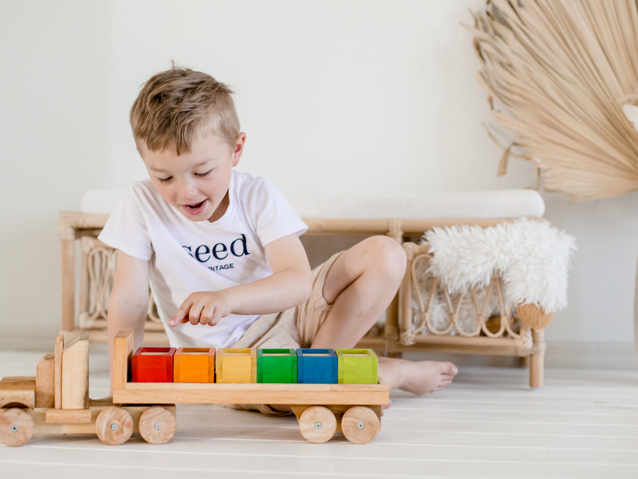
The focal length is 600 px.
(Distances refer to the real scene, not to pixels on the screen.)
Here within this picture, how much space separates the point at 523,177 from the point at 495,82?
256 millimetres

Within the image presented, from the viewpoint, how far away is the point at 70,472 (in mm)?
636

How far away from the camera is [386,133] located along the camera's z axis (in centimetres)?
159

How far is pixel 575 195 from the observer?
1448 millimetres

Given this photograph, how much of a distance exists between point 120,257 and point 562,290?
805 mm

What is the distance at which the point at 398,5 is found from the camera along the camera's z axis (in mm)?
1580

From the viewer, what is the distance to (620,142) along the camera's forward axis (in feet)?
4.59

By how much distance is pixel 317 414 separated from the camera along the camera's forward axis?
754 mm

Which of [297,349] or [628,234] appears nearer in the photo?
[297,349]

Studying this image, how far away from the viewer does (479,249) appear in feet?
3.74

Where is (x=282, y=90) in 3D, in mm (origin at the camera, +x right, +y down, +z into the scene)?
(-99, -403, 1614)

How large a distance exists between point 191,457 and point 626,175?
1.19 m

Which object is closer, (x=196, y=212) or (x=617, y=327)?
(x=196, y=212)

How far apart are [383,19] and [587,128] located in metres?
0.59

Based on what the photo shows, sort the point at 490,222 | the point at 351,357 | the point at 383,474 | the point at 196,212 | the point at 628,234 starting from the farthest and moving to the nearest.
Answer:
the point at 628,234 > the point at 490,222 > the point at 196,212 > the point at 351,357 > the point at 383,474

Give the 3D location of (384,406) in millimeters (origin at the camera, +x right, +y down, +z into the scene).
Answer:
(109, 279, 998)

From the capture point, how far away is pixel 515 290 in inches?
44.4

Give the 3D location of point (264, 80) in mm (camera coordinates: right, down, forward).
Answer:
(-149, -429, 1616)

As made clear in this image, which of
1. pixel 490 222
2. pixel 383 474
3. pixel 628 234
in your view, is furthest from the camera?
pixel 628 234

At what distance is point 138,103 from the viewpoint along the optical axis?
2.88 ft

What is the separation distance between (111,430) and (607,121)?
4.17 ft

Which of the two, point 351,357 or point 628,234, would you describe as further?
point 628,234

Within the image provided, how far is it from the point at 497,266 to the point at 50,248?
121 cm
